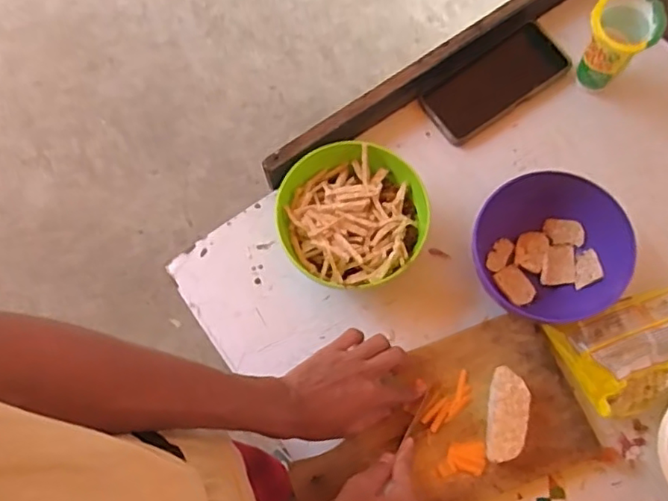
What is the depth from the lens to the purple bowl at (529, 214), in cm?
59.8
